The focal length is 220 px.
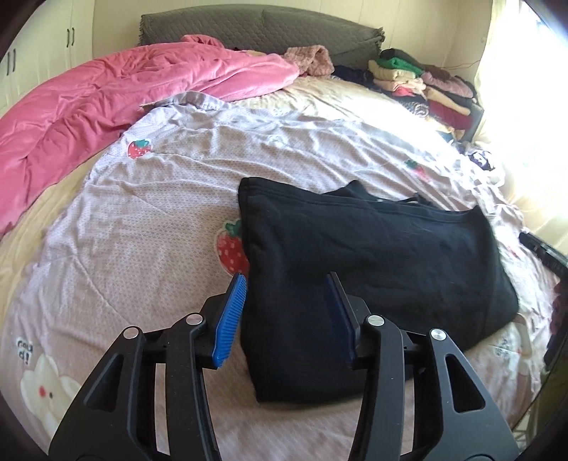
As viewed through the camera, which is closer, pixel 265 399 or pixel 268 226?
pixel 265 399

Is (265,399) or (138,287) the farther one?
(138,287)

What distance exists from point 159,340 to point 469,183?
71.5cm

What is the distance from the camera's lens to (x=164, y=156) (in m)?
0.315

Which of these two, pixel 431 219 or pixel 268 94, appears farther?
pixel 268 94

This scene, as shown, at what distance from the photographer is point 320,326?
0.149m

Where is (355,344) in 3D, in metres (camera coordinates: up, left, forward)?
(-0.042, -0.025, 0.066)

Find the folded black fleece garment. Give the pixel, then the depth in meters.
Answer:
[372, 255], 0.200 meters

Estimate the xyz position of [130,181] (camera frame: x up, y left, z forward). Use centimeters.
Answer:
(6.7, 23.0, 26.5)

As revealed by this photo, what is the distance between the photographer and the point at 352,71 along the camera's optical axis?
1414 mm

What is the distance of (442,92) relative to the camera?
1.165 meters

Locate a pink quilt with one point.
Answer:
(106, 106)

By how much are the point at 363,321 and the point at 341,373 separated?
0.085m

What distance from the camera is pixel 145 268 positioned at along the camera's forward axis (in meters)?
0.182

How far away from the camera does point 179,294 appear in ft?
0.567

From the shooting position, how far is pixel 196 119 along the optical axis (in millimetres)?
438

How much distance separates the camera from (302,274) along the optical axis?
0.590 ft

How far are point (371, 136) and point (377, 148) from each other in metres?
0.082

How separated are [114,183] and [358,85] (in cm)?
165.6
